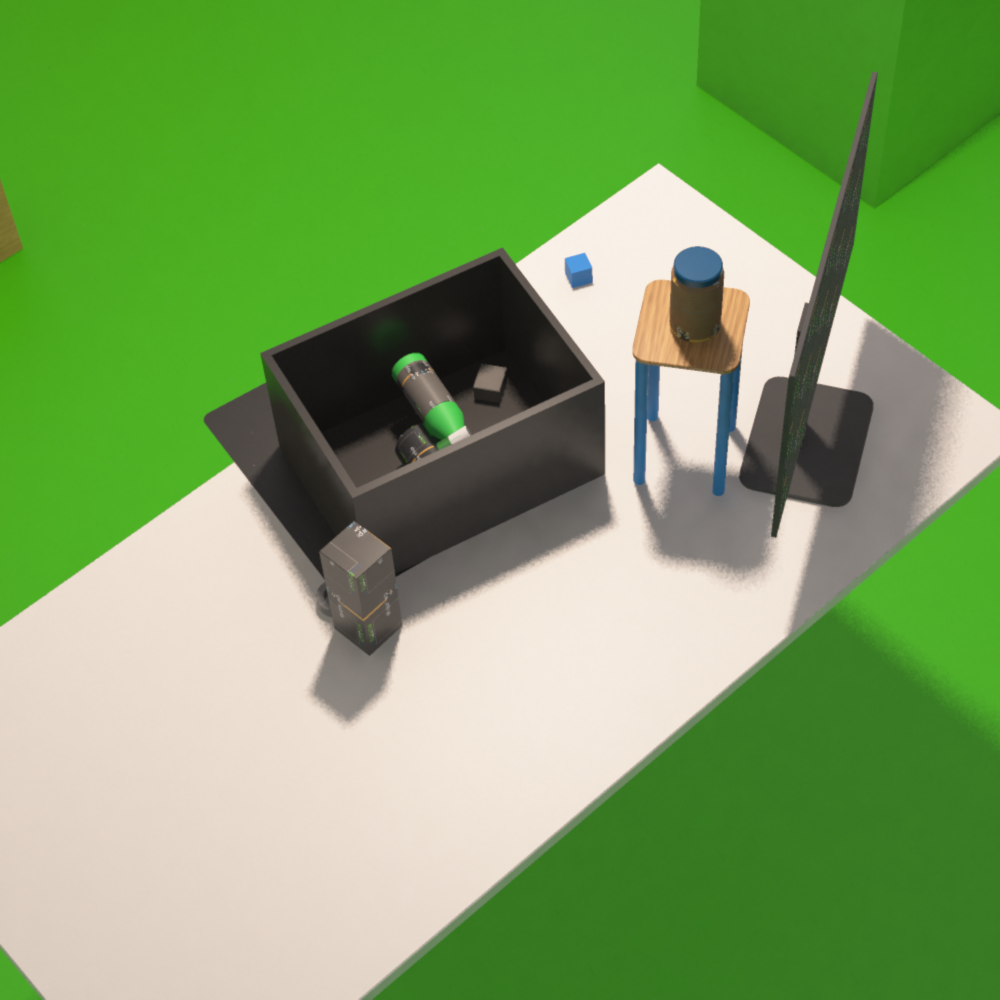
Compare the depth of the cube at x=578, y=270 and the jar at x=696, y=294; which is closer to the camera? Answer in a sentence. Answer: The jar is in front.
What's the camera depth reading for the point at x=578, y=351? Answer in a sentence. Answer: The camera is 2.99 m from the point at x=578, y=351.
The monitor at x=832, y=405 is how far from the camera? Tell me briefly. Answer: 3.18 m from the camera.
